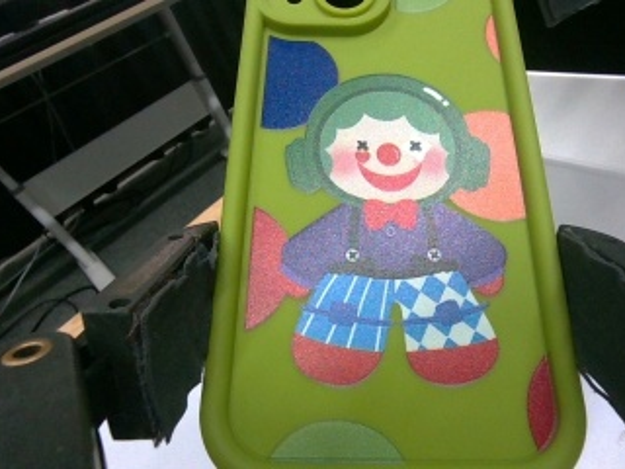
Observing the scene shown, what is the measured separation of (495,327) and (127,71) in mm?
2027

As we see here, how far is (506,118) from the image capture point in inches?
3.76

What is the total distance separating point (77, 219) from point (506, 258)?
2206mm

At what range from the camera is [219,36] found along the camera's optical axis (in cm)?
215.3

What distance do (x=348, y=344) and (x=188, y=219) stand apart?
1729 mm

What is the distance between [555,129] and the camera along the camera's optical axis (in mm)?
306

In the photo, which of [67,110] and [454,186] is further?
[67,110]

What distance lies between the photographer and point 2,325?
1.60m

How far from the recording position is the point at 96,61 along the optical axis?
5.630 feet

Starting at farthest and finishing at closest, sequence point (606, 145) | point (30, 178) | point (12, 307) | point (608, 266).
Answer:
point (12, 307)
point (30, 178)
point (606, 145)
point (608, 266)

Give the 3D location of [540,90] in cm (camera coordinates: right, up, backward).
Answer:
(16.7, 10.6, -29.8)

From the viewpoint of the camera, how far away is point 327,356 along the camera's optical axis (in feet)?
0.26

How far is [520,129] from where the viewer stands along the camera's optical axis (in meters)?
0.09

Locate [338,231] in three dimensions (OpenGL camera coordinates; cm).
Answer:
(0.6, 0.1, -8.9)

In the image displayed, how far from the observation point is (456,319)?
0.08 meters

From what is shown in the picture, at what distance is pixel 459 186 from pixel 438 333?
0.105 feet

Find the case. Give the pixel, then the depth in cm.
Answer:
[391, 196], 9.1 cm

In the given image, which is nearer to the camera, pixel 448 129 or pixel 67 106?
pixel 448 129
